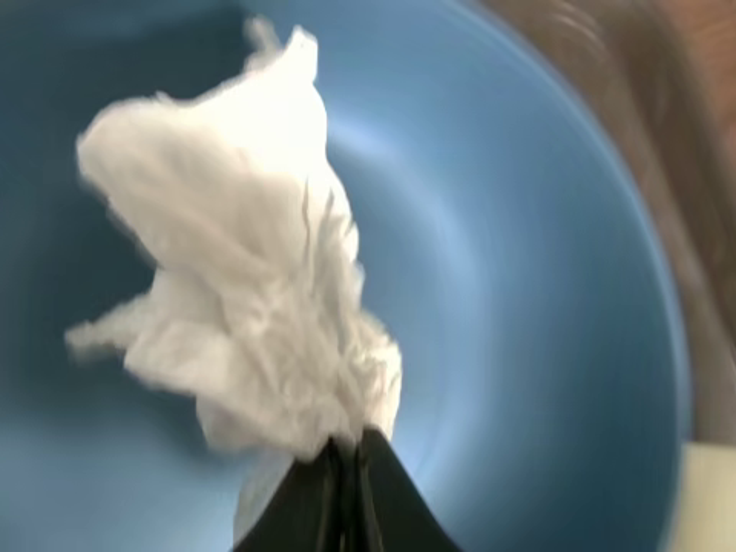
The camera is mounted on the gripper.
Question: i need the depth for point (661, 209)
Answer: 18.8 centimeters

Question: What's the straight distance from point (555, 281) over to point (445, 391)?
Answer: 4.5 centimeters

Question: Say how far point (710, 241) is from point (28, 385).
Answer: 23.0 centimeters

Question: Need the closer of point (473, 92) and point (445, 391) to the camera.
Answer: point (473, 92)

Question: Need depth of point (555, 281) from the camera.
Answer: 13.8 centimeters

